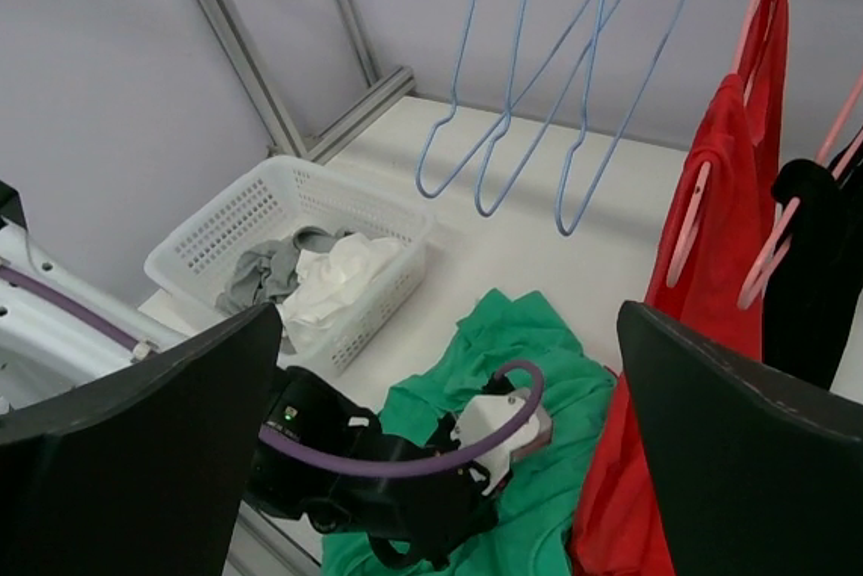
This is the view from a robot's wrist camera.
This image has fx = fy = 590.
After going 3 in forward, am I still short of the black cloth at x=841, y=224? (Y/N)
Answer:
Y
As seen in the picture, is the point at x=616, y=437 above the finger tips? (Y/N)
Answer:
N
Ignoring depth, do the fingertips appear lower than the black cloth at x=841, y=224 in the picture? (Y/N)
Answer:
Y
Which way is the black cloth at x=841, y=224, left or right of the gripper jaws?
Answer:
right
